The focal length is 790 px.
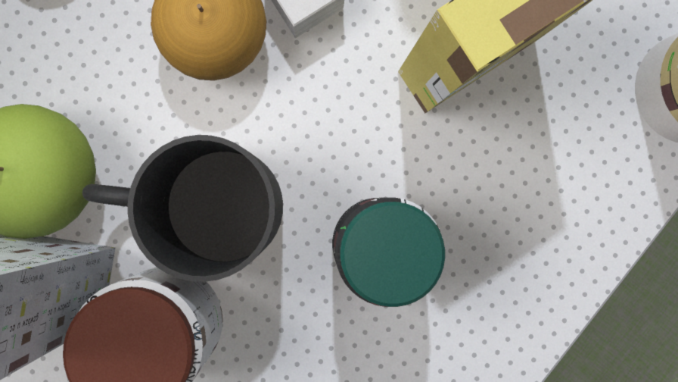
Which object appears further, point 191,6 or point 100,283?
point 100,283

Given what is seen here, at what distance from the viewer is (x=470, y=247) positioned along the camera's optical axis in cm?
53.4

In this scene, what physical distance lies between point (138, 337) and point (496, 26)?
238mm

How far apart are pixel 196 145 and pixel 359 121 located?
5.01 inches

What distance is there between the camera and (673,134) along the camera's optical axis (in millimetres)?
522

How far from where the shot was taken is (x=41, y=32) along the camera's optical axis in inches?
20.76

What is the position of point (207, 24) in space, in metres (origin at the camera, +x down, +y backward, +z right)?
(-0.098, -0.465, -0.078)

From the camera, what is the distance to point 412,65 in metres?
0.480

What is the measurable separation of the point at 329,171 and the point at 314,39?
3.55 inches

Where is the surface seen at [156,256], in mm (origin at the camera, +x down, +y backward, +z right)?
(36, -428, -99)

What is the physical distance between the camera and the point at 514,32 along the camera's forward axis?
359 millimetres

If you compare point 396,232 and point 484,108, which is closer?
point 396,232

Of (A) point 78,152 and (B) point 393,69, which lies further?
(B) point 393,69

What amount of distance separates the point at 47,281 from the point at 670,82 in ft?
1.243

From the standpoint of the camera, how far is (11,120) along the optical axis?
18.10 inches

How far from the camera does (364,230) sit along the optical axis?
1.382 ft

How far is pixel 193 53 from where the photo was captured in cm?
47.2
